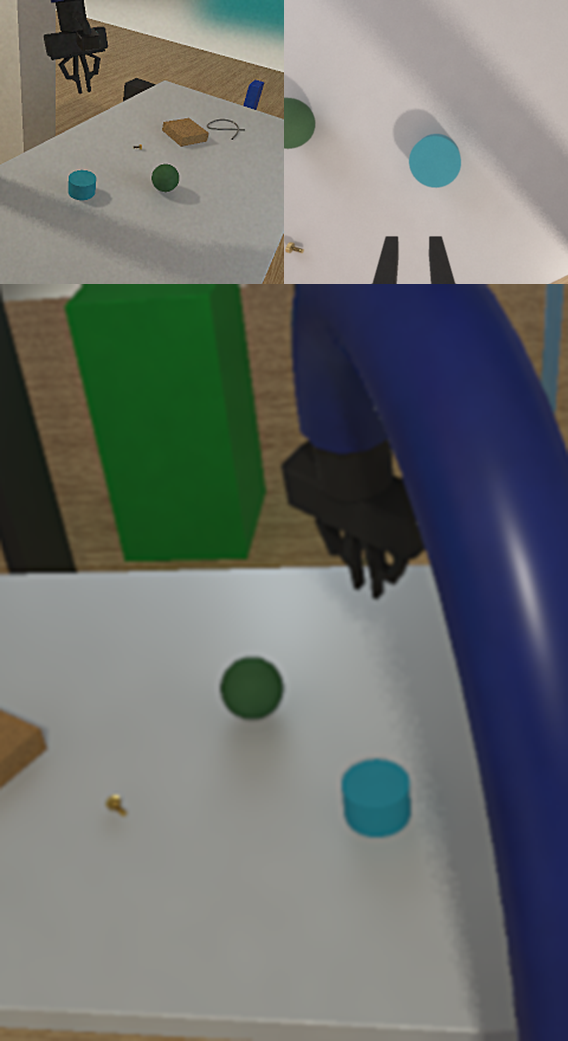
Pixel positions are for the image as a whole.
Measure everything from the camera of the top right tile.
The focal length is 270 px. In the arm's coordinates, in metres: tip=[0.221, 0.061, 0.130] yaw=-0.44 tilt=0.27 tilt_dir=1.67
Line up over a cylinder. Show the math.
Cylinder: at (435, 160)
Where the gripper would land: (438, 160)
Gap right in the picture ≈ -0.004 m
Gap up in the picture ≈ -0.001 m
Picture right, in the arm's axes = (cos(yaw), sin(yaw)) = (cos(-0.44), sin(-0.44)) = (0.905, -0.426)
Picture up, in the arm's axes = (-sin(yaw), cos(yaw)) = (0.426, 0.905)
Move = gap right × picture right + gap up × picture up = -0.004 × (0.905, -0.426) + (-0.001) × (0.426, 0.905) = (-0.004, 0.001) m
New position = tip + move = (0.221, 0.061) + (-0.004, 0.001) = (0.217, 0.062) m
Distance to move = √((-0.004)² + 0.001²) = 0.004 m
Lined up before moving (within 0.02 m)? 0.004 < 0.02, so yes
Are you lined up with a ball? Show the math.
Ball: at (287, 123)
Where the gripper would land: (438, 160)
Gap right in the picture ≈ -0.174 m
Gap up in the picture ≈ 0.044 m
Picture right, in the arm's axes = (cos(yaw), sin(yaw)) = (cos(-0.44), sin(-0.44)) = (0.905, -0.426)
Picture up, in the arm's axes = (-sin(yaw), cos(yaw)) = (0.426, 0.905)
Move = gap right × picture right + gap up × picture up = -0.174 × (0.905, -0.426) + 0.044 × (0.426, 0.905) = (-0.139, 0.114) m
New position = tip + move = (0.221, 0.061) + (-0.139, 0.114) = (0.082, 0.175) m
Distance to move = √((-0.139)² + 0.114²) = 0.180 m
Lined up (within 0.02 m)? 0.180 ≥ 0.02, so no
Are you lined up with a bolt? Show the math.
Bolt: at (293, 248)
Where the gripper would land: (438, 160)
Gap right in the picture ≈ -0.207 m
Gap up in the picture ≈ -0.136 m
Picture right, in the arm's axes = (cos(yaw), sin(yaw)) = (cos(-0.44), sin(-0.44)) = (0.905, -0.426)
Picture up, in the arm's axes = (-sin(yaw), cos(yaw)) = (0.426, 0.905)
Move = gap right × picture right + gap up × picture up = -0.207 × (0.905, -0.426) + (-0.136) × (0.426, 0.905) = (-0.245, -0.035) m
New position = tip + move = (0.221, 0.061) + (-0.245, -0.035) = (-0.024, 0.026) m
Distance to move = √((-0.245)² + (-0.035)²) = 0.247 m
Lined up (within 0.02 m)? 0.247 ≥ 0.02, so no
